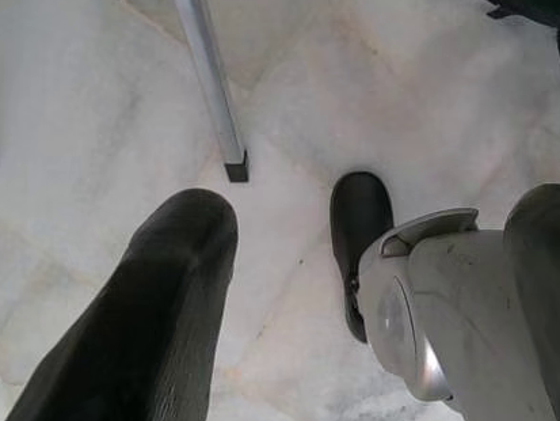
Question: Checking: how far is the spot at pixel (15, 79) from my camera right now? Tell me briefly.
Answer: The z-distance from the camera to the spot at pixel (15, 79) is 62.6 cm.

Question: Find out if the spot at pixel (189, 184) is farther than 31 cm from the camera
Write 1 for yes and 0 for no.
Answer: 1

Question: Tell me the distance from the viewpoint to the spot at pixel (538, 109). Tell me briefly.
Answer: The spot at pixel (538, 109) lies at roughly 59.0 cm from the camera.

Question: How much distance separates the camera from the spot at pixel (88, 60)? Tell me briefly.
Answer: The spot at pixel (88, 60) has a depth from the camera of 61.7 cm.

